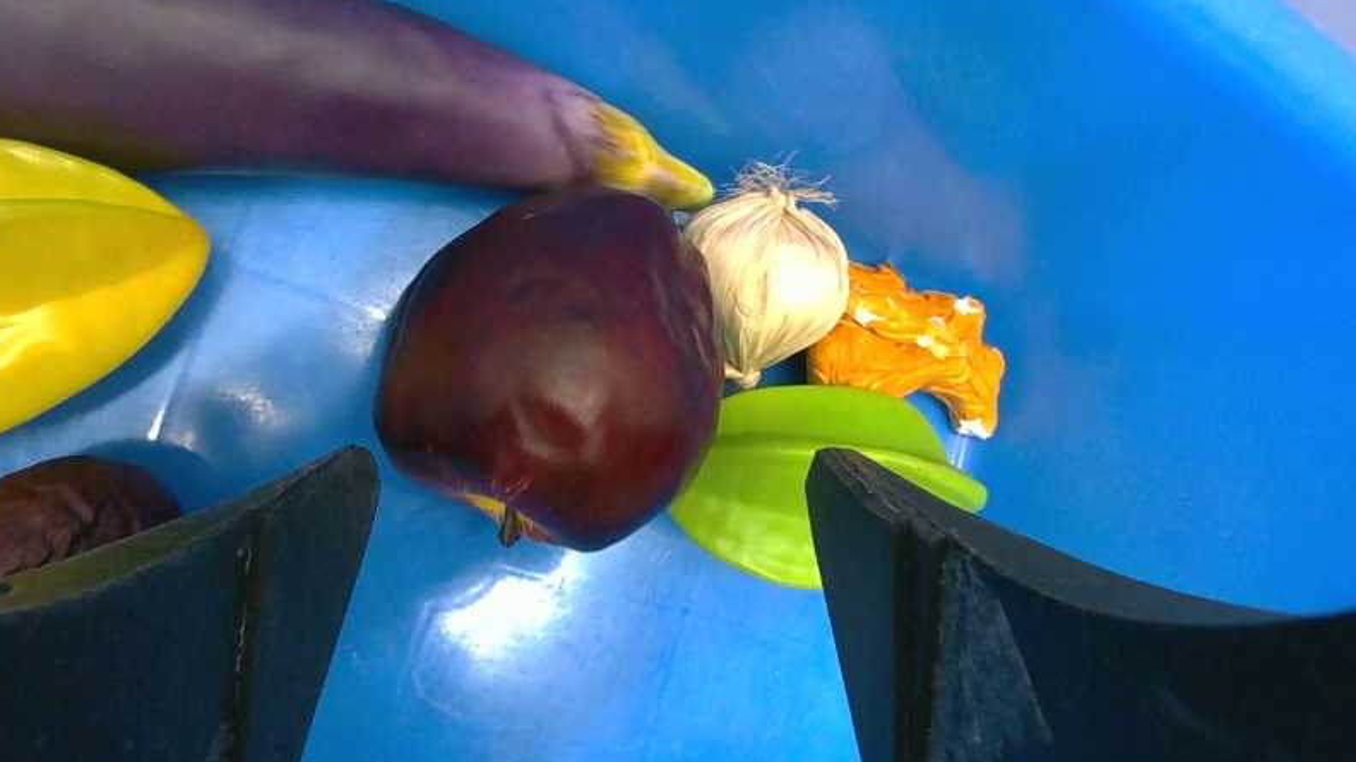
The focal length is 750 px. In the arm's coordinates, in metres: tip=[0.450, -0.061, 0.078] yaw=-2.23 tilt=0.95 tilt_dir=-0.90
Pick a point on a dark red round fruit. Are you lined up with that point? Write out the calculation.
Dark red round fruit: at (557, 362)
Spot straight below the gripper: (590, 463)
Offset right in the picture ≈ -0.009 m
Offset up in the picture ≈ 0.020 m
Picture right, in the arm's axes = (cos(yaw), sin(yaw)) = (cos(-2.23), sin(-2.23)) = (-0.612, -0.790)
Picture up, in the arm's axes = (-sin(yaw), cos(yaw)) = (0.790, -0.612)
Move = offset right * picture right + offset up * picture up = -0.009 * (-0.612, -0.790) + 0.020 * (0.790, -0.612) = (0.021, -0.005) m
New position = tip + move = (0.450, -0.061) + (0.021, -0.005) = (0.471, -0.066) m
Distance to move = sqrt(0.021^2 + (-0.005)^2) = 0.022 m
Lined up (within 0.02 m)? 0.022 >= 0.02, so no
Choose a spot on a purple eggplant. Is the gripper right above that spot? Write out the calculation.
Purple eggplant: at (247, 62)
Spot straight below the gripper: (590, 463)
Offset right in the picture ≈ -0.065 m
Offset up in the picture ≈ 0.079 m
Picture right, in the arm's axes = (cos(yaw), sin(yaw)) = (cos(-2.23), sin(-2.23)) = (-0.612, -0.790)
Picture up, in the arm's axes = (-sin(yaw), cos(yaw)) = (0.790, -0.612)
Move = offset right * picture right + offset up * picture up = -0.065 * (-0.612, -0.790) + 0.079 * (0.790, -0.612) = (0.102, 0.003) m
New position = tip + move = (0.450, -0.061) + (0.102, 0.003) = (0.552, -0.058) m
Distance to move = sqrt(0.102^2 + 0.003^2) = 0.102 m
Lined up (within 0.02 m)? 0.102 >= 0.02, so no
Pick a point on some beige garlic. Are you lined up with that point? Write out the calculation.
Beige garlic: at (776, 276)
Spot straight below the gripper: (590, 463)
Offset right in the picture ≈ 0.055 m
Offset up in the picture ≈ 0.044 m
Picture right, in the arm's axes = (cos(yaw), sin(yaw)) = (cos(-2.23), sin(-2.23)) = (-0.612, -0.790)
Picture up, in the arm's axes = (-sin(yaw), cos(yaw)) = (0.790, -0.612)
Move = offset right * picture right + offset up * picture up = 0.055 * (-0.612, -0.790) + 0.044 * (0.790, -0.612) = (0.001, -0.070) m
New position = tip + move = (0.450, -0.061) + (0.001, -0.070) = (0.451, -0.131) m
Distance to move = sqrt(0.001^2 + (-0.070)^2) = 0.070 m
Lined up (within 0.02 m)? 0.070 >= 0.02, so no
